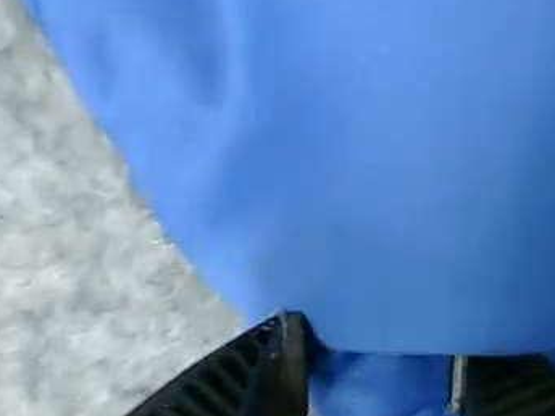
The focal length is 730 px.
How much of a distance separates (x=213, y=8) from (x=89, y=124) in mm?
38

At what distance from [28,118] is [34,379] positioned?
0.054 meters

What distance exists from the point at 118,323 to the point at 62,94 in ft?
0.152

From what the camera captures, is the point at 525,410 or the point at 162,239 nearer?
the point at 525,410

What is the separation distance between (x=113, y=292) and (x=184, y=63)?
2.07 inches

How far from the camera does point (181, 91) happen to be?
12.2 cm

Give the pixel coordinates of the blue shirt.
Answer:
[481,79]

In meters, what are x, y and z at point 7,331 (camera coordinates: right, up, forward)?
(-0.054, -0.025, 0.151)

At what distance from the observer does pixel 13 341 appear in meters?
0.152

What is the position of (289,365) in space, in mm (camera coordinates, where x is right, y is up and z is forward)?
(2, -26, 122)

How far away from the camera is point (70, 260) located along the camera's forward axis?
148 millimetres

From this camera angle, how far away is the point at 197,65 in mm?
120

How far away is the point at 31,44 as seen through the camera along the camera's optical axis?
135mm

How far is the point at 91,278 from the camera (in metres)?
0.149

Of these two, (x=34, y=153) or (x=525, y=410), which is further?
(x=34, y=153)

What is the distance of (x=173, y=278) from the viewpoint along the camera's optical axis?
0.149 m

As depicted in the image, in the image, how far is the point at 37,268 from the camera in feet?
0.486
